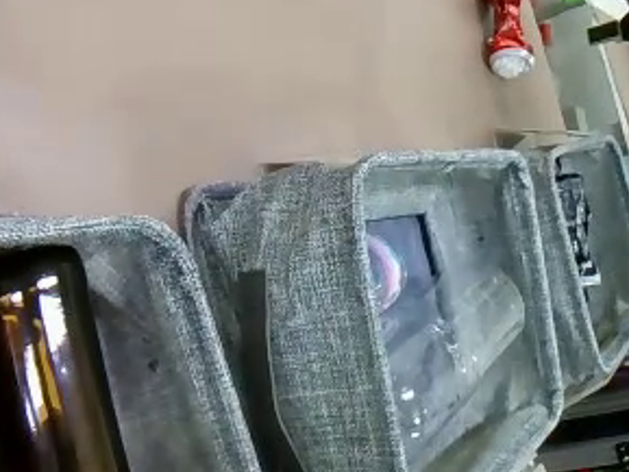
nearer to lens (pixel (x=532, y=433) / pixel (x=44, y=77)): Pixel (x=44, y=77).
pixel (x=116, y=64) compared to pixel (x=216, y=355), nearer: Pixel (x=216, y=355).
pixel (x=201, y=244) camera range: 43.4 centimeters.
pixel (x=301, y=307) depth value: 38.6 centimeters.
pixel (x=453, y=283) z-depth: 63.5 centimeters.
true distance pixel (x=532, y=433) to pixel (x=44, y=77): 42.5 centimeters.
measured distance pixel (x=301, y=307) to pixel (x=216, y=355): 6.4 centimeters.
